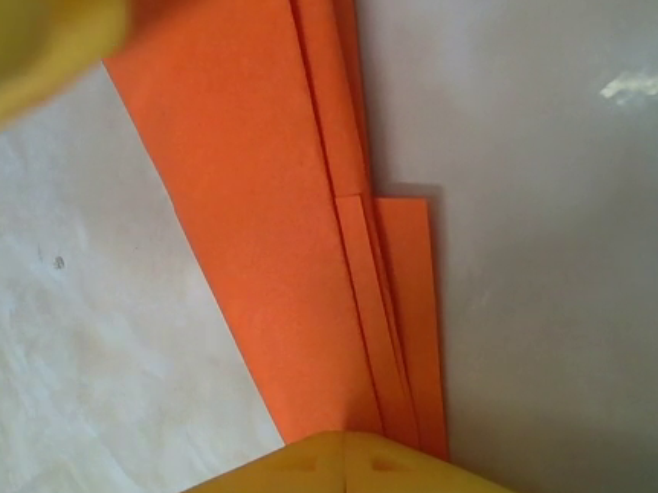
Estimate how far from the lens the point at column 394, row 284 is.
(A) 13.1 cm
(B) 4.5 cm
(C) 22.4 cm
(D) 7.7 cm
(D)
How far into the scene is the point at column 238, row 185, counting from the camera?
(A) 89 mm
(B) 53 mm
(A)
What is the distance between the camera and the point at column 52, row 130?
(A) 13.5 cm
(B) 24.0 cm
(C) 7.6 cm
(A)
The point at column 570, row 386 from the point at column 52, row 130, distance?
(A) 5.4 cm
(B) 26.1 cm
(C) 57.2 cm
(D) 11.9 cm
(D)
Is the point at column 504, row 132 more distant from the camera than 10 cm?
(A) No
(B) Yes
(A)
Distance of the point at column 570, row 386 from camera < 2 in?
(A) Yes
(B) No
(B)
